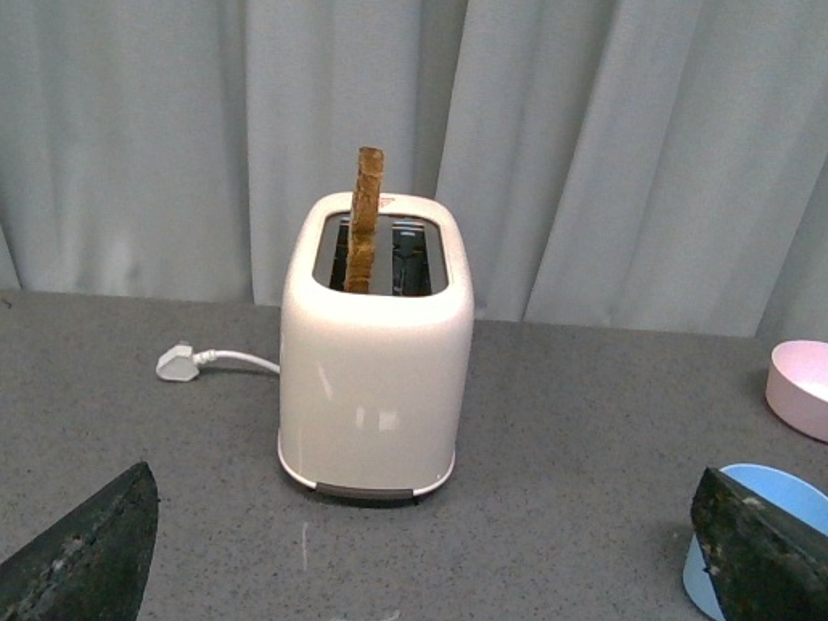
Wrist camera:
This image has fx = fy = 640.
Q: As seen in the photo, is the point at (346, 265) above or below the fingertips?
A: Above.
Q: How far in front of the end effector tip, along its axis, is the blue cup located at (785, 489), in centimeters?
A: 23.3 cm.
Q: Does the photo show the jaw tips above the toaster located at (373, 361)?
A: No.
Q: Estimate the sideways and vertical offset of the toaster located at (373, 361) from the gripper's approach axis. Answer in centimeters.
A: Left 0.2 cm; down 13.1 cm.
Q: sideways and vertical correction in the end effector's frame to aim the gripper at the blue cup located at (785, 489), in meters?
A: Right 0.260 m; down 0.201 m.
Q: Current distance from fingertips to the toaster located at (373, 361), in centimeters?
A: 30.4 cm.
